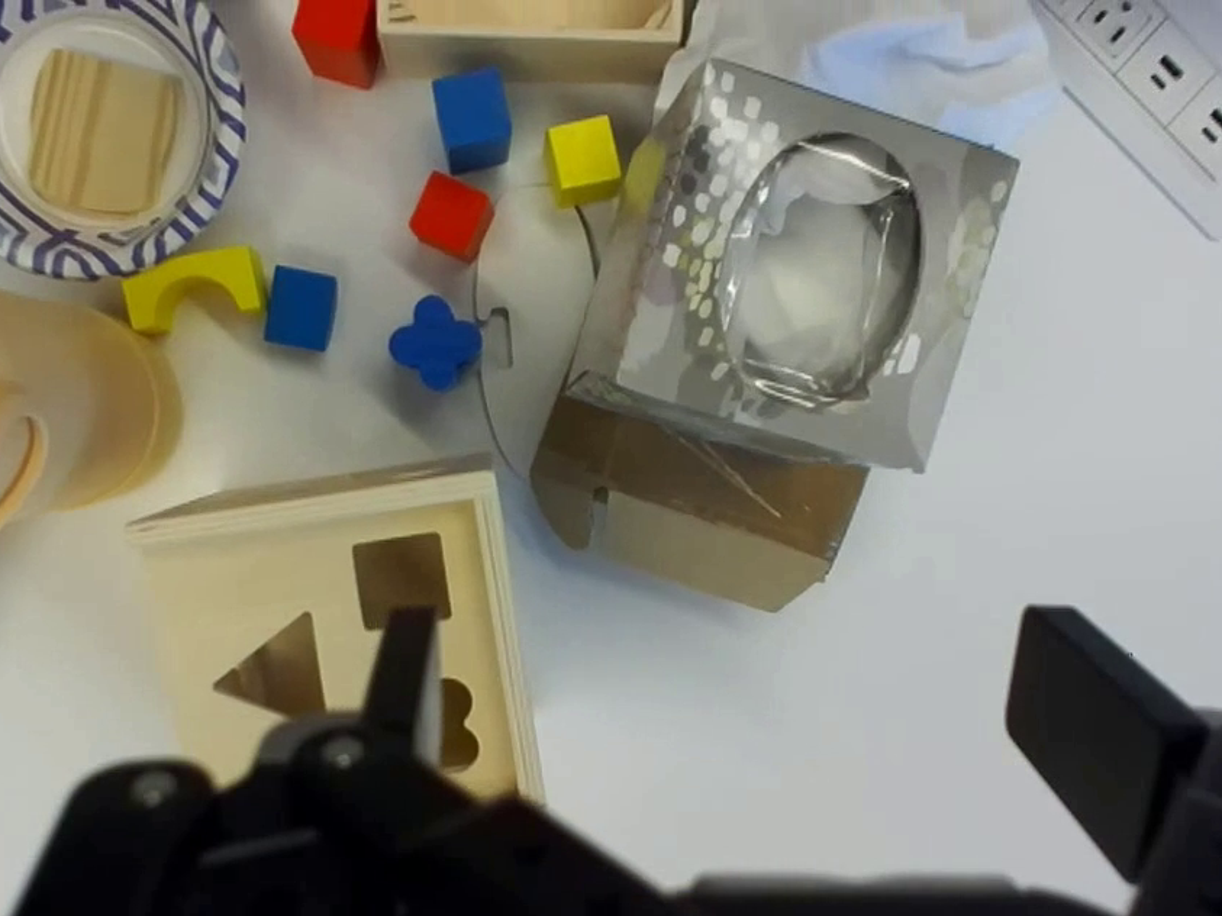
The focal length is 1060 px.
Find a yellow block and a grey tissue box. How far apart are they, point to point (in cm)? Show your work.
Yellow block: pixel (583, 161), depth ≈ 49.7 cm
Grey tissue box: pixel (821, 276), depth ≈ 36.4 cm
Gap across the image ≈ 11.2 cm
Depth gap = 49.7 - 36.4 = 13.3 cm
Straight-line distance = √(gap across the image² + depth gap²) = √(11.2² + 13.3²) = 17.4 cm
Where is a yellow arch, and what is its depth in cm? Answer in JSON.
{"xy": [194, 281], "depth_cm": 50.2}
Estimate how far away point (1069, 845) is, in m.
0.575
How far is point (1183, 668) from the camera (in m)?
0.570
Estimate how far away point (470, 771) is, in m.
0.427
